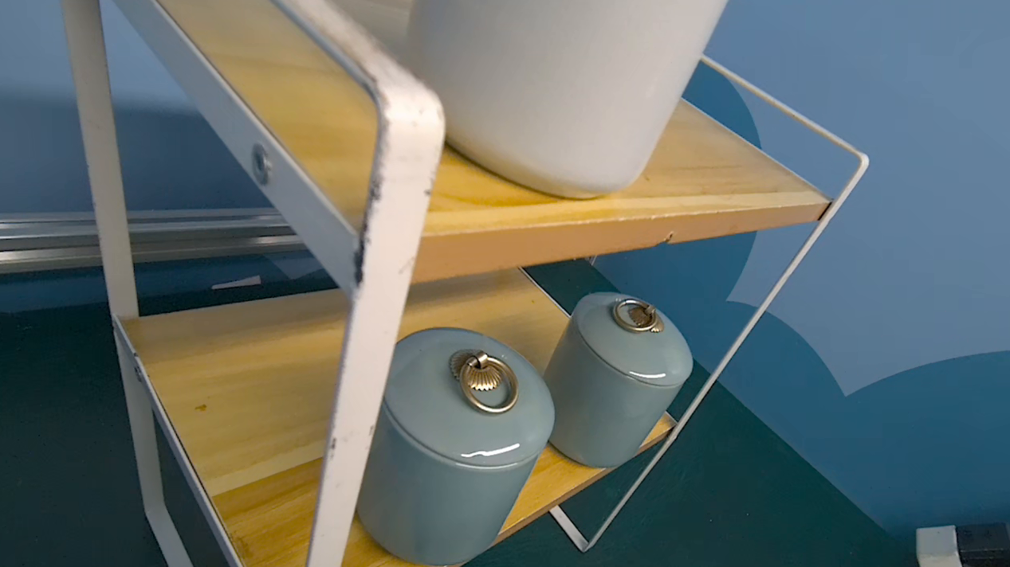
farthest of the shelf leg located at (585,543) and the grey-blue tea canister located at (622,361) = the shelf leg
